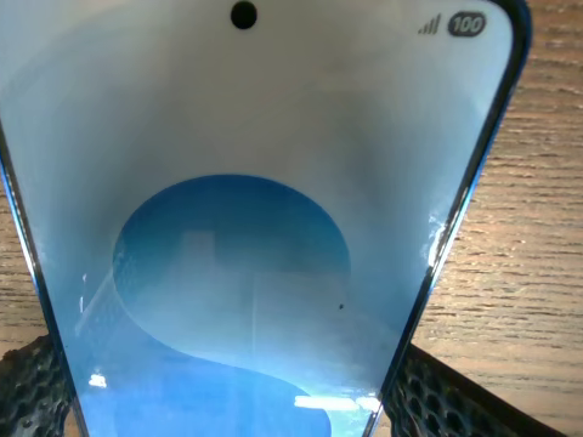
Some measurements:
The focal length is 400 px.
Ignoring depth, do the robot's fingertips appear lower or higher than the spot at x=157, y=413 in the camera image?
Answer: Higher
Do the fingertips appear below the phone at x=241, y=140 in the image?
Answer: Yes
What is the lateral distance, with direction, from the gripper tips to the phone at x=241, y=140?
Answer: Right by 0.2 cm
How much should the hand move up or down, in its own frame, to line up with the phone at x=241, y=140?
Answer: Up by 5.6 cm
